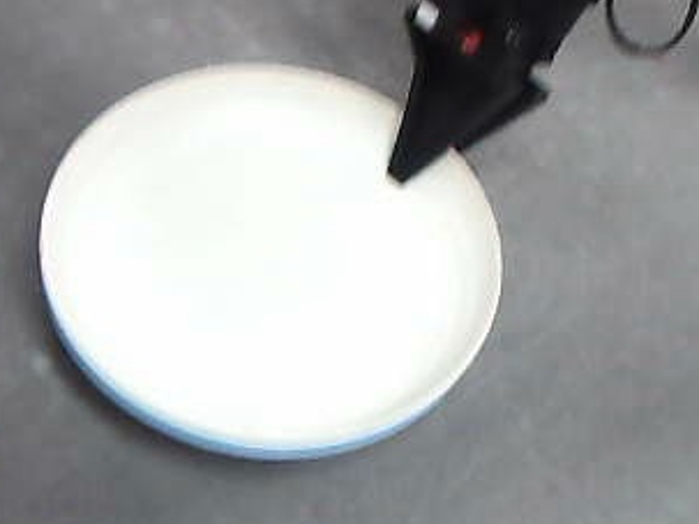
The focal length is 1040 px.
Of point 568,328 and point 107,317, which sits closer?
point 107,317

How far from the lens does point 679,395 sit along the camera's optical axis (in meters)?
0.531

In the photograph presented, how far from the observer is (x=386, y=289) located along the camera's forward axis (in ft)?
1.726

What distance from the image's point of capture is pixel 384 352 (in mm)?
503

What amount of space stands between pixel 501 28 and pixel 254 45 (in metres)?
0.217

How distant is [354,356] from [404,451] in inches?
2.02

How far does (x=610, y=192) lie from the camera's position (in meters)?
0.621

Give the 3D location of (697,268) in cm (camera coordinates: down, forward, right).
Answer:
(0.4, 58.9, 20.1)

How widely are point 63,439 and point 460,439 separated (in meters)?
0.182

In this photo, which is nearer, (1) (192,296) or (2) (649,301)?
(1) (192,296)

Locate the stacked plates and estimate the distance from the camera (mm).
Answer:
(261,257), 529 mm

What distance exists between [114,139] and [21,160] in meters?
0.083

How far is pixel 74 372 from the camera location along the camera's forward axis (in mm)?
511

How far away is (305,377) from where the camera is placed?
1.611 feet

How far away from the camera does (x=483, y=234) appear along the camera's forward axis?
1.789ft

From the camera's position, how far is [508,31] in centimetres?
50.6

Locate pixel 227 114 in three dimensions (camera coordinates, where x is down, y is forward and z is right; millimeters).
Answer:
(-78, 568, -64)

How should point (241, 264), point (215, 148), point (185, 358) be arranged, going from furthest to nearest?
1. point (215, 148)
2. point (241, 264)
3. point (185, 358)
